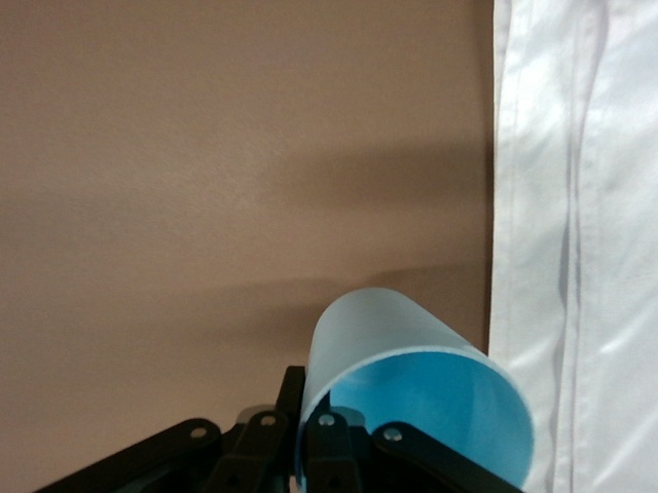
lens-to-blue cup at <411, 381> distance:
0.201m
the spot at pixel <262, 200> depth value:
0.219m
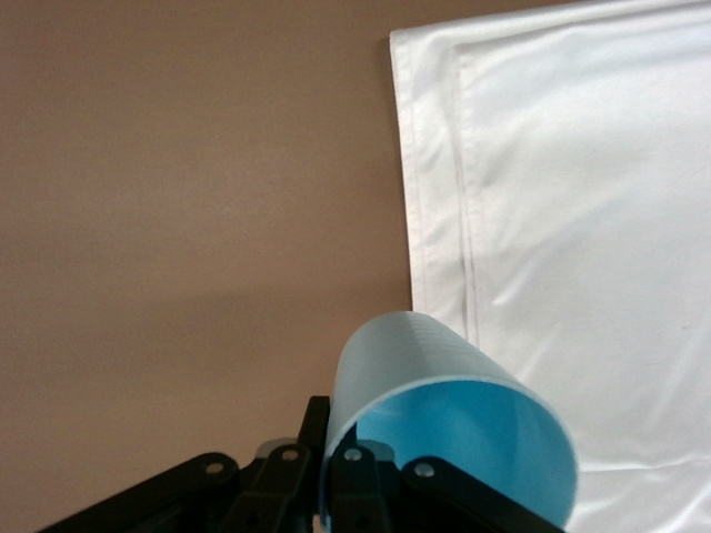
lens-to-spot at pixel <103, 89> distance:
0.315m
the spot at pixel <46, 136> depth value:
0.323m
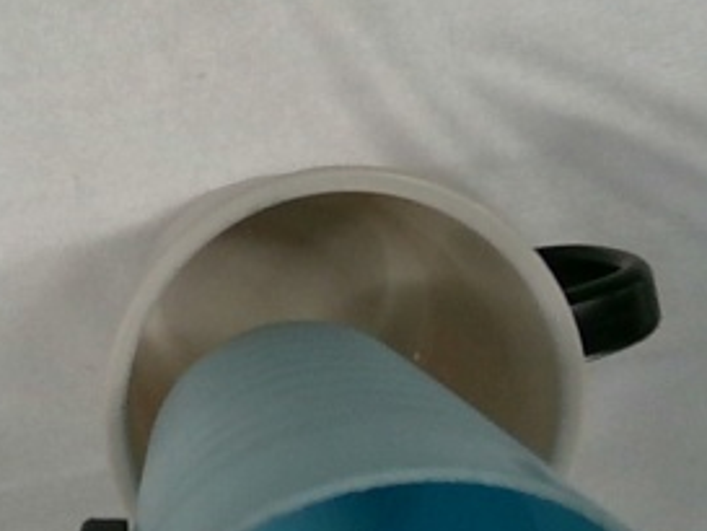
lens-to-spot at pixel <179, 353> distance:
0.269m
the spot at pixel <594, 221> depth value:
0.298m
